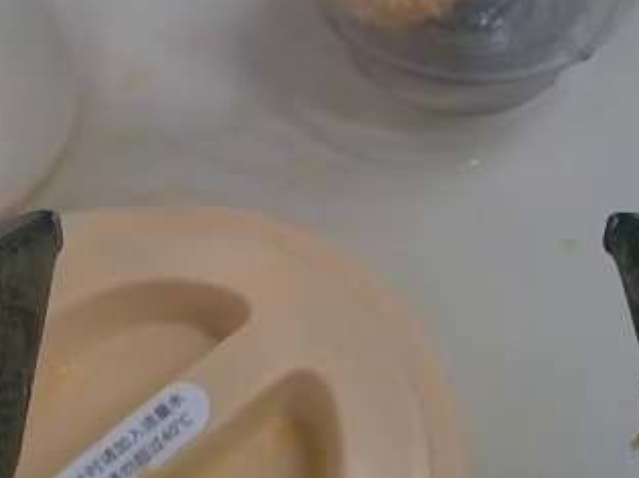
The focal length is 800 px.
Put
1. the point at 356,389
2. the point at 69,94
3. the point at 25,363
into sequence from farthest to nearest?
the point at 69,94 → the point at 356,389 → the point at 25,363

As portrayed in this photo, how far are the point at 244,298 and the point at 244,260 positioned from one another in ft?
0.042

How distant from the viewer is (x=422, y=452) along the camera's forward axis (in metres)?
0.169

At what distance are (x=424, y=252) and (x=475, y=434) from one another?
2.00 inches

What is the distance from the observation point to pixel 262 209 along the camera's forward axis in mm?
225

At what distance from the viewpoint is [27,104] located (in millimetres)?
211

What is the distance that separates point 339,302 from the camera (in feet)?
0.610

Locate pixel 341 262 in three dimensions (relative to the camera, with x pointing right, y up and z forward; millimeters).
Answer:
(5, -5, 197)

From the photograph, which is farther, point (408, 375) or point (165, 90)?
point (165, 90)

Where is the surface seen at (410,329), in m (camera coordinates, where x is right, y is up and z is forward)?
(0.021, -0.020, 0.189)

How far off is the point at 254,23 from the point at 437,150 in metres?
0.081

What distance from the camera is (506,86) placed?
0.233m

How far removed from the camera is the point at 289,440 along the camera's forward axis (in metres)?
0.169

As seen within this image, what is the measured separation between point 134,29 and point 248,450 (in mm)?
161

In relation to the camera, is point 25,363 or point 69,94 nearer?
point 25,363

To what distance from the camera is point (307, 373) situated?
171mm

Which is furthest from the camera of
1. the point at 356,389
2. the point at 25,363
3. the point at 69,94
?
the point at 69,94

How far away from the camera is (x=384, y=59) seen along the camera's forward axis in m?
0.236

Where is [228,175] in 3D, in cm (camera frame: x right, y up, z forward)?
(-2.7, 1.9, 23.2)

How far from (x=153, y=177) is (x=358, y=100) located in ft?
0.221

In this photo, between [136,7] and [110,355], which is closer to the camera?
[110,355]

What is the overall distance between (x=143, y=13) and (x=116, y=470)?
6.78 inches

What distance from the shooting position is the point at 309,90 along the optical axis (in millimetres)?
250
